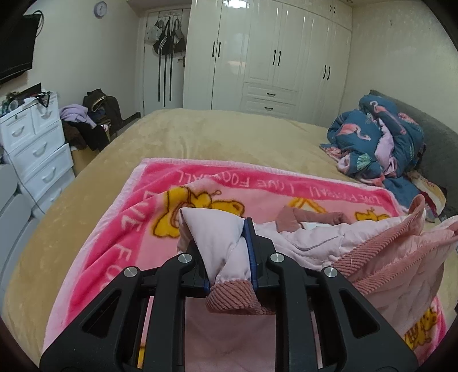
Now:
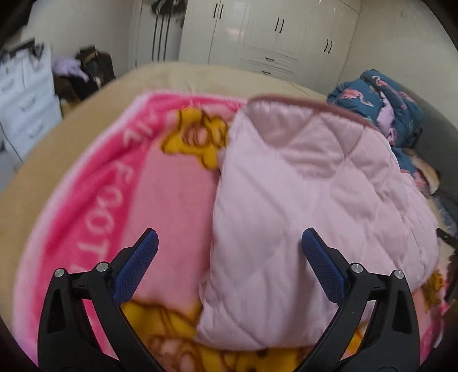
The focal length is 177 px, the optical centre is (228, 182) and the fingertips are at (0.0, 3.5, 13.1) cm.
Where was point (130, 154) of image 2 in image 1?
[129, 235]
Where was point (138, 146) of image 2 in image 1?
[134, 228]
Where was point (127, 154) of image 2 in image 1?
[126, 235]
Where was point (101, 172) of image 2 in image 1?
[107, 253]
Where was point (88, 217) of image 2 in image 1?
[101, 287]
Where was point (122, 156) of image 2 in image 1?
[122, 238]
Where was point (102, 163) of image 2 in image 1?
[107, 245]
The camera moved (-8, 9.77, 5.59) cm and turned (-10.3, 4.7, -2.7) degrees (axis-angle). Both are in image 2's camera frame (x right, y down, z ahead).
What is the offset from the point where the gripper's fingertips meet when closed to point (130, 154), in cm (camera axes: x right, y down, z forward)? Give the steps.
In image 1: (129, 235)
Lens distortion: too large to triangulate
Depth ≈ 26.9 cm
Right of the camera ≈ -16.9 cm
Down from the camera ≈ -4.8 cm
Offset = (right, down, depth) - fingertips = (-16.9, -4.8, 26.9) - (0.0, 3.5, 13.1) = (-16.9, -8.3, 13.8) cm
Between the fingers? no
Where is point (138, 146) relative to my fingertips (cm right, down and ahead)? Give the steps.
In image 1: (134, 228)
Lens distortion: too large to triangulate
Depth ≈ 28.7 cm
Right of the camera ≈ -16.4 cm
Down from the camera ≈ -6.6 cm
Offset = (right, down, depth) - fingertips = (-16.4, -6.6, 28.7) - (0.0, 3.5, 13.1) = (-16.4, -10.1, 15.6) cm
Between the fingers? no
